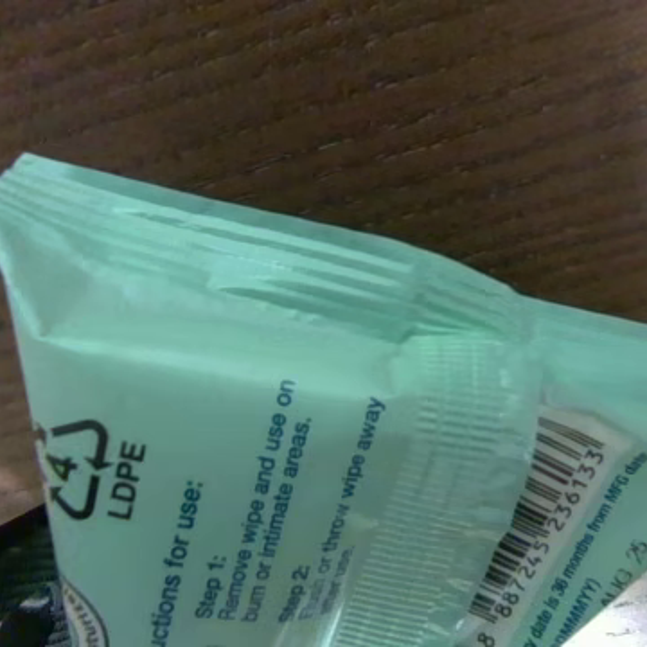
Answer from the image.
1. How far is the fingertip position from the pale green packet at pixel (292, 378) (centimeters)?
4.9 centimeters, roughly.
